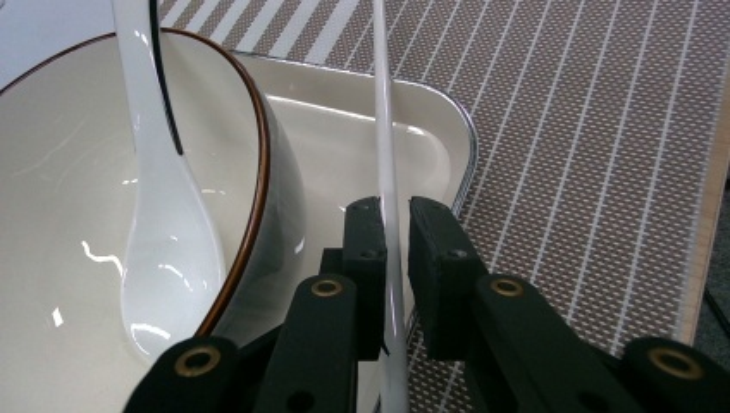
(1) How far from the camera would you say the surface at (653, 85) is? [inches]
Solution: Around 5.3 inches
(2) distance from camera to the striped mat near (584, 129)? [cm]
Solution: Around 13.5 centimetres
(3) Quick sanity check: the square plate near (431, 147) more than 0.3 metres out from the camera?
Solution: Nope
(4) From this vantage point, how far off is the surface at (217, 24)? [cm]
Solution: Around 21.4 centimetres
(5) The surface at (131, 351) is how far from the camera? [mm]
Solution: Around 132 millimetres
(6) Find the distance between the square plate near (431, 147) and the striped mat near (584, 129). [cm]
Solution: Around 5.5 centimetres
